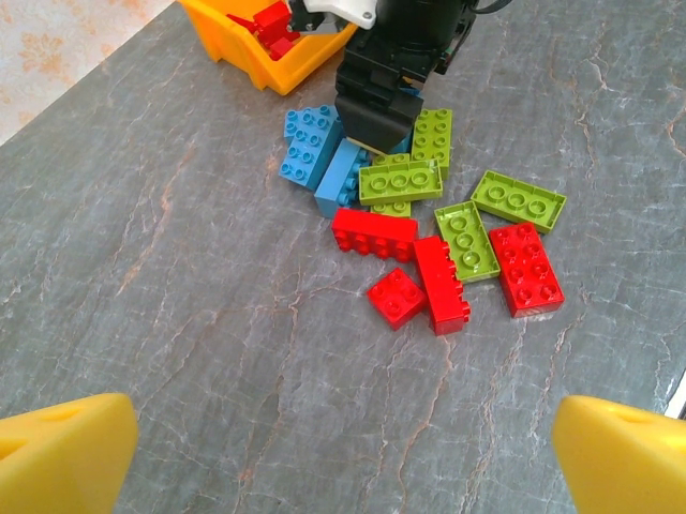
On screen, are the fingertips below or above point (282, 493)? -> In the image, the fingertips are above point (282, 493).
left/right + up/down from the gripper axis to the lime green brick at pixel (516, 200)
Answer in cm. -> Move the gripper 13.6 centimeters right and 3.2 centimeters down.
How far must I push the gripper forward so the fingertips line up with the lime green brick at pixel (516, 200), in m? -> Approximately 0.251 meters.
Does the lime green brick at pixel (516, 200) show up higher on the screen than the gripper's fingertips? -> Yes.
